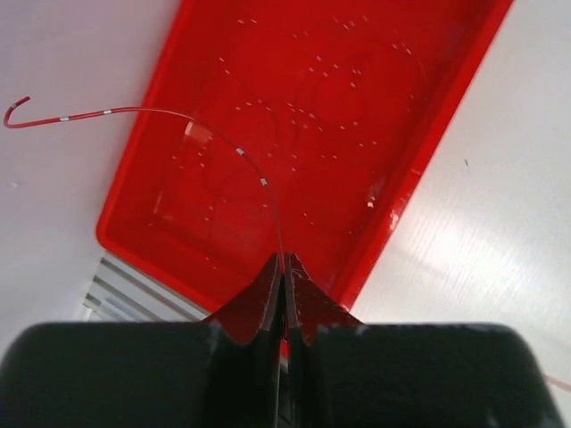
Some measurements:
Judging by eye, pixel (265,55) is forty-one centimetres from the camera.
The distance from the camera to pixel (212,302) is thirty-eight centimetres.
Pixel (165,167) has a depth from the camera of forty-four centimetres.
Seen from the camera, pixel (340,202) lies at a depth of forty centimetres.
